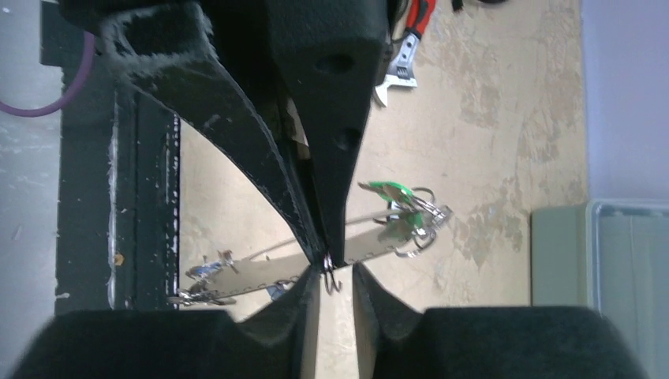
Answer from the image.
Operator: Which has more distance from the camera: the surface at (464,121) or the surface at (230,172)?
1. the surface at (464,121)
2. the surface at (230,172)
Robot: 1. the surface at (464,121)
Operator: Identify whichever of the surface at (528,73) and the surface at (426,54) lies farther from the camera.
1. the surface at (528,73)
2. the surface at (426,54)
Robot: 1. the surface at (528,73)
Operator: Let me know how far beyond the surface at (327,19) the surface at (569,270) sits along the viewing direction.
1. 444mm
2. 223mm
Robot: 1. 444mm
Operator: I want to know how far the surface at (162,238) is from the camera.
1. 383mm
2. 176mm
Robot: 1. 383mm
